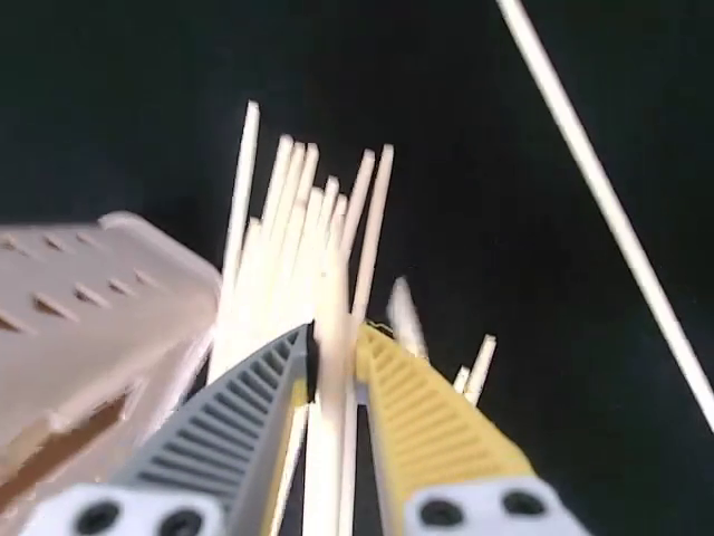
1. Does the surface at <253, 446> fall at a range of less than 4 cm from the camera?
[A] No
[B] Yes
[A] No
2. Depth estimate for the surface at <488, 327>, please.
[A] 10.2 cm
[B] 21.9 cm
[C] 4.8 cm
[B] 21.9 cm
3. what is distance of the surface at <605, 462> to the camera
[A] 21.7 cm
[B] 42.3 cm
[A] 21.7 cm
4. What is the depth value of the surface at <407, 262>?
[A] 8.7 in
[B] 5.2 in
[A] 8.7 in
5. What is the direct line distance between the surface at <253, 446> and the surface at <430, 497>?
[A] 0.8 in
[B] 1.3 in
[B] 1.3 in
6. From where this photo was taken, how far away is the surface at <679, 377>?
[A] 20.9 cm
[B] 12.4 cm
[A] 20.9 cm
